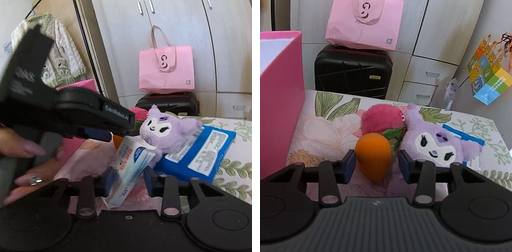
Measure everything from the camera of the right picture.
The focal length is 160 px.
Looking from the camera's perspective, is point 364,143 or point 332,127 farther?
point 332,127

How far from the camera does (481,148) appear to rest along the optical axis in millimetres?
170

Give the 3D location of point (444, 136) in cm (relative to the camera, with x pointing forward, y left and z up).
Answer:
(17.2, -6.6, -1.3)

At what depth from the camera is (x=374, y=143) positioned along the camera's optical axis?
16.2 cm

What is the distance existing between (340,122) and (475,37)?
3.135 feet

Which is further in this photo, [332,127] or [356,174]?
[332,127]

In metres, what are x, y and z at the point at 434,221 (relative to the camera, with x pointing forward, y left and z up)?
(0.050, -0.019, -0.036)

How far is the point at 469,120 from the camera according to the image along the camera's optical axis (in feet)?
0.988

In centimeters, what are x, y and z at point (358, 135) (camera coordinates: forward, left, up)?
(21.1, 3.6, -1.3)

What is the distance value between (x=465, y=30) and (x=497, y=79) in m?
0.432

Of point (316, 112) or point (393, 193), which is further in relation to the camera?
point (316, 112)

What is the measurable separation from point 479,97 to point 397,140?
599 millimetres

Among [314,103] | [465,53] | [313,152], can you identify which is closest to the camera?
[313,152]

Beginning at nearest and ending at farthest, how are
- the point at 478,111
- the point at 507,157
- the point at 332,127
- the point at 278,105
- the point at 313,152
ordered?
the point at 278,105 < the point at 313,152 < the point at 332,127 < the point at 507,157 < the point at 478,111

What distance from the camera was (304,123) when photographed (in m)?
0.199

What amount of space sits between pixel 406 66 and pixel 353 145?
803mm

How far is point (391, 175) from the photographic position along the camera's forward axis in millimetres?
168

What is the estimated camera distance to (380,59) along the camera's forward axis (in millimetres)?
658

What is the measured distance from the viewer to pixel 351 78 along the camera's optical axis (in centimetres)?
65.0

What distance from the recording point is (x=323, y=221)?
0.154ft

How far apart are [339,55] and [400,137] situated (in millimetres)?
567

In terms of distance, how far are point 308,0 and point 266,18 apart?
0.354 metres

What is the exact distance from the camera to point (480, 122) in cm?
31.0
